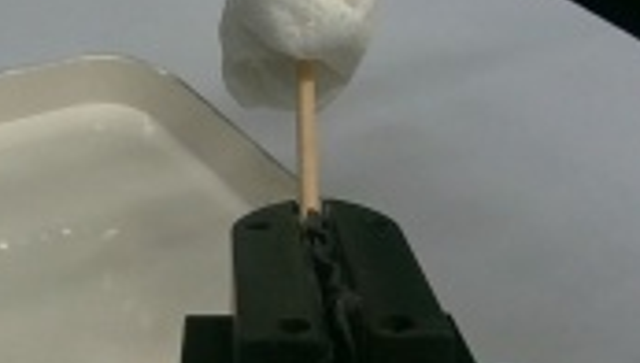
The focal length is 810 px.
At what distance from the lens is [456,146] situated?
1.211 feet

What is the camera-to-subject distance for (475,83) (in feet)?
1.386

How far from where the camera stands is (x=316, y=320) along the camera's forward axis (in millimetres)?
82

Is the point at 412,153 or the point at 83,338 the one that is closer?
the point at 83,338

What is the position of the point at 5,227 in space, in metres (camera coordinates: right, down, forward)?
(-0.101, 0.015, 0.248)

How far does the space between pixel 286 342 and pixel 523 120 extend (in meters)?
0.346

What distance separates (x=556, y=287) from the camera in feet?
1.013

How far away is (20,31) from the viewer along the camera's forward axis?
0.343 metres

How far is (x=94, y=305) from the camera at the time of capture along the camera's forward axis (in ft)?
0.764

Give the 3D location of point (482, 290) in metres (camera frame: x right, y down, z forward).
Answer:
(0.057, 0.039, 0.293)

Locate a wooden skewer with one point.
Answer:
[305, 142]

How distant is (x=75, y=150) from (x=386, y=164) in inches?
5.03

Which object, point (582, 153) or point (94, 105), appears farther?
point (582, 153)

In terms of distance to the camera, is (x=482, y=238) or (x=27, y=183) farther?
(x=482, y=238)

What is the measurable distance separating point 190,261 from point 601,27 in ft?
1.210

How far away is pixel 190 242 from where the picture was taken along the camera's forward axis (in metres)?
0.266

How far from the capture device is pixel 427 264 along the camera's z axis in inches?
11.68

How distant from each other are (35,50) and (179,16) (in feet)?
0.266
